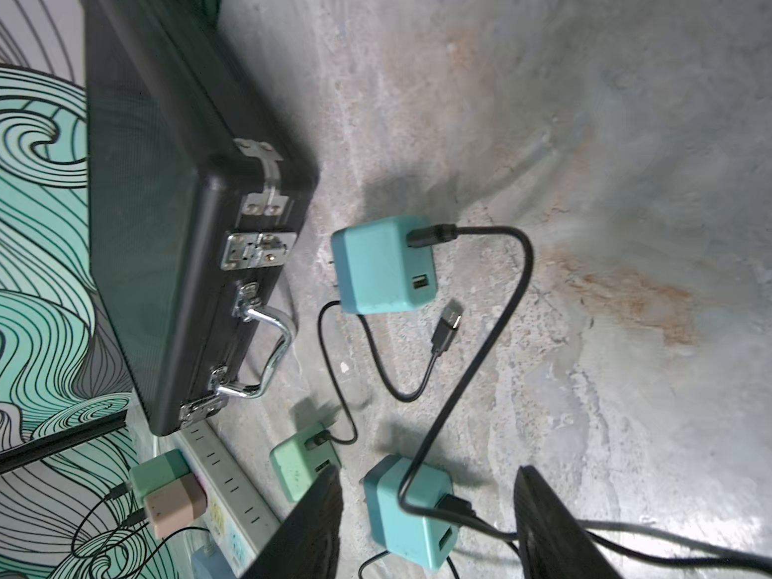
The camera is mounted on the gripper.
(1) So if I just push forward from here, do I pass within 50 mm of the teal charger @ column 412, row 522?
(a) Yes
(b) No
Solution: b
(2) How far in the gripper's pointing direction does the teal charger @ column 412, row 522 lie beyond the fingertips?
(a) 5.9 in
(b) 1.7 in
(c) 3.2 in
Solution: b
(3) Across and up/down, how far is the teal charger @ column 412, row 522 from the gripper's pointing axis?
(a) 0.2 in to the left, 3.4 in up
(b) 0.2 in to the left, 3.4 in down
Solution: b
